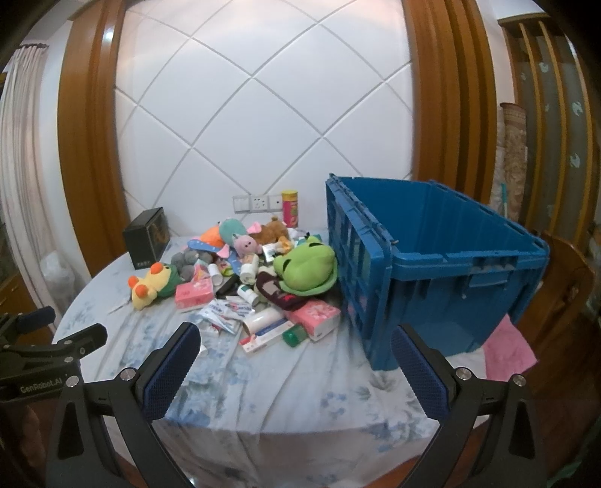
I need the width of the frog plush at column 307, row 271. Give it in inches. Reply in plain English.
The real-world width of the frog plush at column 307, row 271 is close to 5.8 inches.
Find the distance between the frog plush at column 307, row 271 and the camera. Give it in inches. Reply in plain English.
The frog plush at column 307, row 271 sits 20.3 inches from the camera.
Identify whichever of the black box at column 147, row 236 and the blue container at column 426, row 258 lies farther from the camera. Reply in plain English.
Looking at the black box at column 147, row 236 and the blue container at column 426, row 258, the one further back is the black box.
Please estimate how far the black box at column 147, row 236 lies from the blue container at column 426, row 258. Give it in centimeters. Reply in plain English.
The segment joining the black box at column 147, row 236 and the blue container at column 426, row 258 has a length of 90.4 centimeters.
